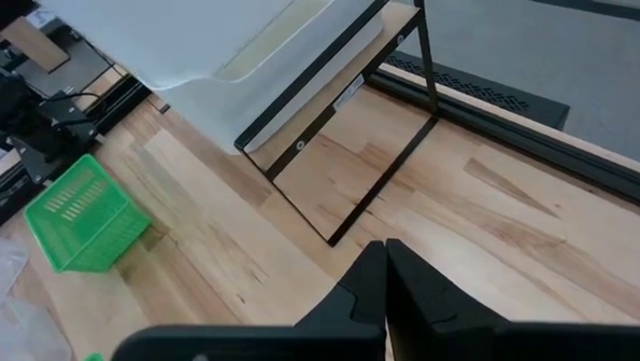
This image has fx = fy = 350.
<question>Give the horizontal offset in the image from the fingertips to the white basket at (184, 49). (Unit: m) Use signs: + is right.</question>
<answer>-0.118</answer>
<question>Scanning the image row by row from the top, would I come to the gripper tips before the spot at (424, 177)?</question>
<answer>no</answer>
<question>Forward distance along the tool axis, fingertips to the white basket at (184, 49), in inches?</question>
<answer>5.9</answer>
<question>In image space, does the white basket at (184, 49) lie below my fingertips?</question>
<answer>no</answer>
